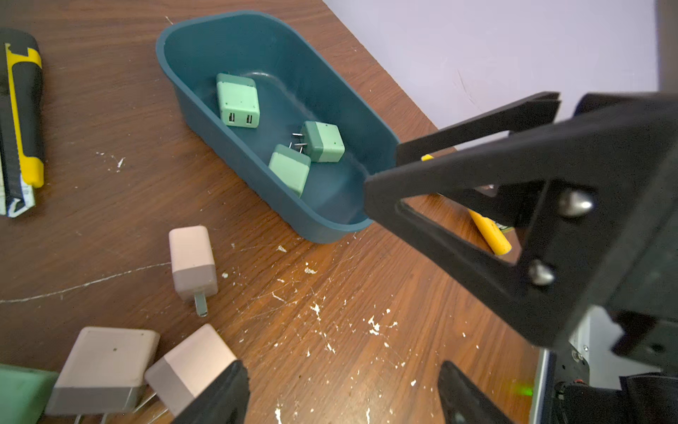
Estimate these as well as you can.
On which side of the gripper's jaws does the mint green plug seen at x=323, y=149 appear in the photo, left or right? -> Left.
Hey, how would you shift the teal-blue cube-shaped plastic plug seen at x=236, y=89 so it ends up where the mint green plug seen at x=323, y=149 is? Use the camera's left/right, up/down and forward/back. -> 94 millimetres right, 54 millimetres down, 24 millimetres forward.
